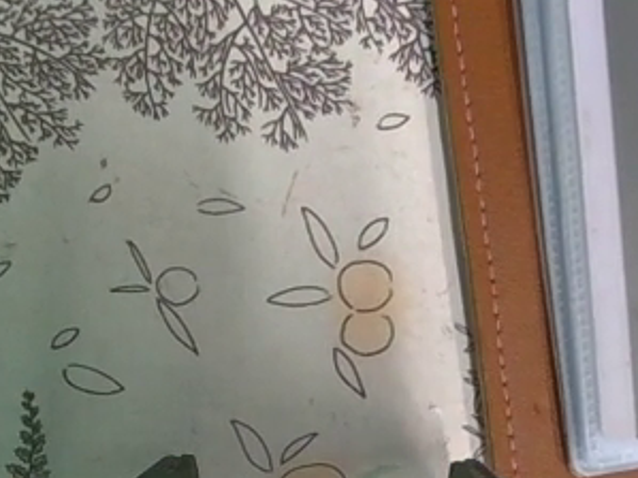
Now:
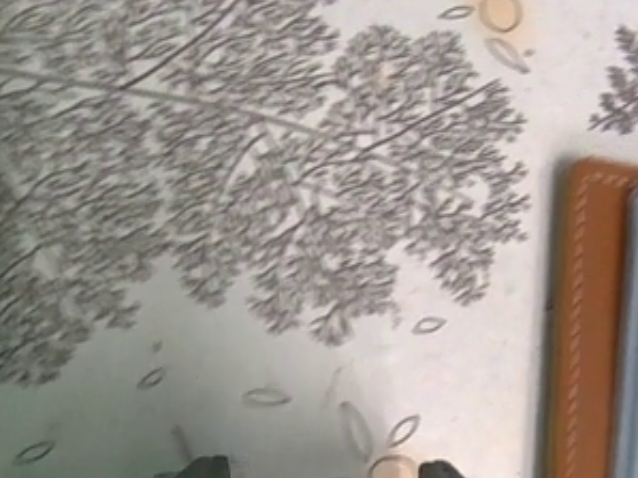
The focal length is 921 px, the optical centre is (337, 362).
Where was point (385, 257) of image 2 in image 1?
[337, 53]
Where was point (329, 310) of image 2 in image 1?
[281, 113]
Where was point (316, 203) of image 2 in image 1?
[257, 4]
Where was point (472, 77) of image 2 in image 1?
out of view
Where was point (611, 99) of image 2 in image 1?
out of view
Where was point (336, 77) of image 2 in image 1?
out of view
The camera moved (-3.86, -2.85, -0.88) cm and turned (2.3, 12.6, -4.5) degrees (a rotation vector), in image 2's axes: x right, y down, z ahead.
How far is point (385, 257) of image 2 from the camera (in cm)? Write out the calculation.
In image 1: (337, 53)
Lens distortion: small
With the camera's turn undone = (337, 53) rotated by (-2.3, -12.6, 4.5) degrees = (156, 80)
Parallax in x = 156 - 385 = -229 px
Pixels from centre = 156 - 337 = -181 px
Depth = (focal length * move right - pixels from centre * move ahead) / parallax = (921 * (-3.86) - (-181) * (-0.88)) / (-229) = (-3555.06 - 159.28) / (-229) = -3714.34 / (-229) = 16.2 cm
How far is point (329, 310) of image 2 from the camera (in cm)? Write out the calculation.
In image 1: (281, 113)
Lens distortion: small
With the camera's turn undone = (281, 113) rotated by (-2.3, -12.6, 4.5) degrees = (93, 132)
Parallax in x = 93 - 329 = -236 px
Pixels from centre = 93 - 337 = -244 px
Depth = (focal length * move right - pixels from centre * move ahead) / parallax = (921 * (-3.86) - (-244) * (-0.88)) / (-236) = (-3555.06 - 214.72) / (-236) = -3769.78 / (-236) = 16.0 cm
